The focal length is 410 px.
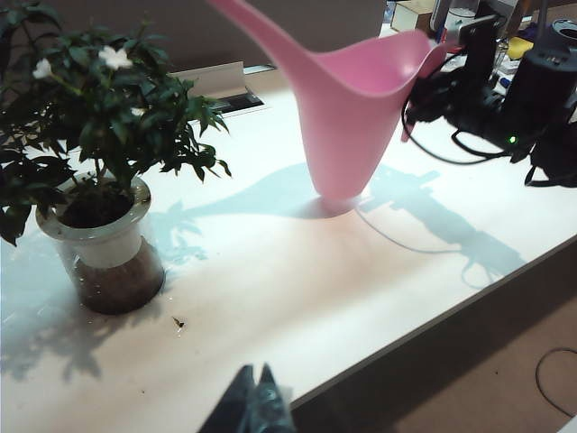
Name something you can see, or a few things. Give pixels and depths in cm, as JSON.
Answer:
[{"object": "plant", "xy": [99, 180], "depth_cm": 42.8}, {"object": "can", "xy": [352, 117], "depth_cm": 49.2}]

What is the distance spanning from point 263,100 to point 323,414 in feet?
2.680

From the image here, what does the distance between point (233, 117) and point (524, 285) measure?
120.7 cm

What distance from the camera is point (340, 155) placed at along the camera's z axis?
21.38 inches

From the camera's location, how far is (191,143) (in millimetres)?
426

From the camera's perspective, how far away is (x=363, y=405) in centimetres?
111.8

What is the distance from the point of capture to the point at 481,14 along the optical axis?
1.138 meters

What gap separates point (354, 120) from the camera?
49.5cm

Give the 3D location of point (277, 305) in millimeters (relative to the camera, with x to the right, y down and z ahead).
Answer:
(-24, 111, 518)

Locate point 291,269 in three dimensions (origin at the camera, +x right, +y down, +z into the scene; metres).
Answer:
(-0.006, 0.071, 0.561)

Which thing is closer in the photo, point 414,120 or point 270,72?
point 414,120

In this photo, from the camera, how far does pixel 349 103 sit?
476mm

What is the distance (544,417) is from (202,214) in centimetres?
111.7

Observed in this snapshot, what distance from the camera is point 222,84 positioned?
907 millimetres

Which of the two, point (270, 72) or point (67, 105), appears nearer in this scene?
point (67, 105)

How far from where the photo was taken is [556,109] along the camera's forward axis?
428 millimetres

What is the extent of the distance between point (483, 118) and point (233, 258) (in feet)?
1.196
